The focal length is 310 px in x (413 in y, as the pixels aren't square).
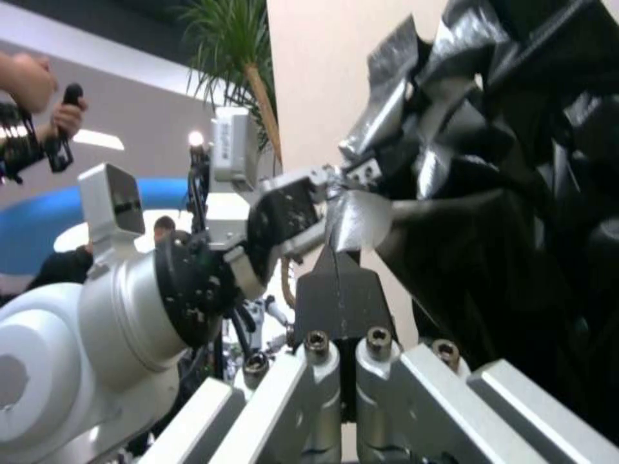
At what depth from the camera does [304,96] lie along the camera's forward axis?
2.557ft

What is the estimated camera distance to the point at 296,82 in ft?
2.671
